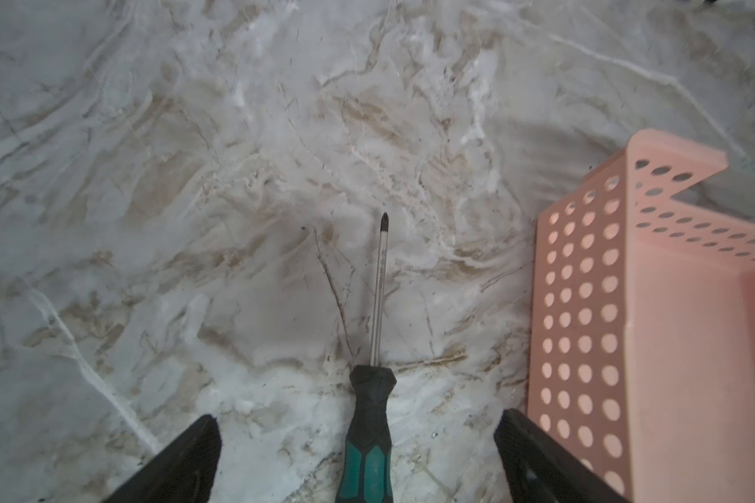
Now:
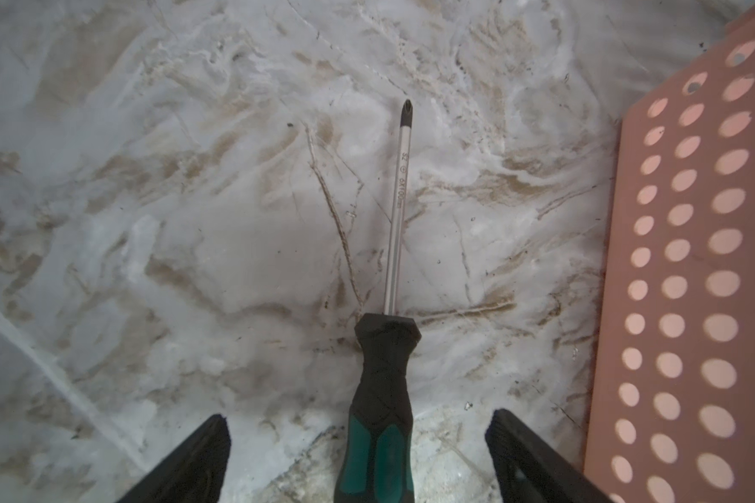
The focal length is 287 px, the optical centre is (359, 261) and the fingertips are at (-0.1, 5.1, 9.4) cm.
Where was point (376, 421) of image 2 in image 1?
[365, 445]
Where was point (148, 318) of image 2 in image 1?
[198, 370]
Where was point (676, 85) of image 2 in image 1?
[563, 205]
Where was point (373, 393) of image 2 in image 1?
[363, 424]
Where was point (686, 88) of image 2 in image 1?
[567, 208]
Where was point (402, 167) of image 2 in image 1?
[381, 259]
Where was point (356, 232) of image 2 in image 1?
[349, 304]
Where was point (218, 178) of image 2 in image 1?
[251, 266]
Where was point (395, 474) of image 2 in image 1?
[379, 483]
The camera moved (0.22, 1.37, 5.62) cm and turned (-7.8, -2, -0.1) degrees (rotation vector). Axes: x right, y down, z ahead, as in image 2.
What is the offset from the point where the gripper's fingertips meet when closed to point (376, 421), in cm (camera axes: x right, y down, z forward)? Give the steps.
Match in image 1: (365, 445)
Lens distortion: small, but non-square pixels can throw off triangulation
Estimated depth ≈ 10.9 cm
Right of the camera ≈ 0.7 cm
Down from the camera ≈ 5.7 cm
Offset = (right, down, depth) - fingertips = (0.7, 5.7, 10.9) - (-0.1, 5.1, 9.4) = (0.8, 0.6, 1.5) cm
Would the fingertips close on that exact spot? maybe
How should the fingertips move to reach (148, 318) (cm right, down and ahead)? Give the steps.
Match in image 1: (198, 370)
Lens distortion: small
Without the rotation = (198, 370) rotated by (7.8, 2, 0.1) degrees = (217, 325)
Parallax in x = 217 - 148 = 69 px
Pixels from centre = 217 - 359 = -142 px
Depth = (focal length × move right - pixels from centre × move ahead) / parallax = (287 × 0.22 - (-142) × 5.62) / 69 = (63.14 - (-798.04)) / 69 = 861.18 / 69 = 12.5 cm
Right of the camera ≈ -9.2 cm
Down from the camera ≈ 2.3 cm
Offset = (right, down, depth) - fingertips = (-9.2, 2.3, 12.5) - (-0.1, 5.1, 9.4) = (-9.1, -2.8, 3.1) cm
Would the fingertips close on that exact spot? no
